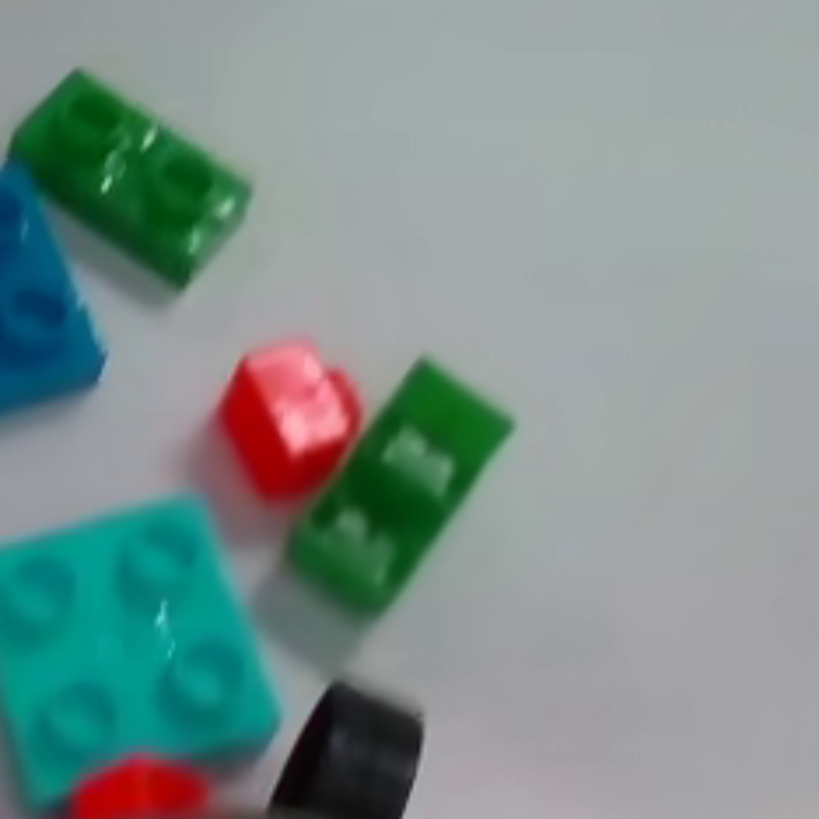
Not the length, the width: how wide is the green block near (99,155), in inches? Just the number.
0.7
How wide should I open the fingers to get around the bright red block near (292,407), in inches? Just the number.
0.7
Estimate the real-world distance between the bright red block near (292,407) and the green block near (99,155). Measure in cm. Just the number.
4.5
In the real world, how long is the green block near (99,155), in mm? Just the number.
32
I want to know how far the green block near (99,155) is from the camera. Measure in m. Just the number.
0.289
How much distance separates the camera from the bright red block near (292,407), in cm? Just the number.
27.0
